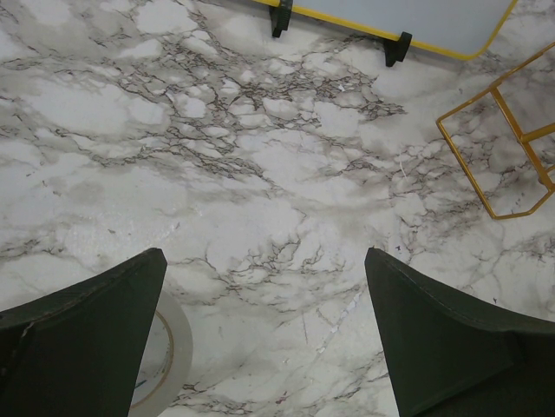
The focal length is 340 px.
How far left or right of the fingertips is the marble at column 214, row 142?
Answer:
Left by 5.8 cm
Determine the left-right offset of the tape roll at column 151, row 400 from the fingertips.
Answer:
Left by 8.7 cm
Going 40 cm along the direction the fingers point: short of the marble at column 214, row 142 still?
Answer:
No
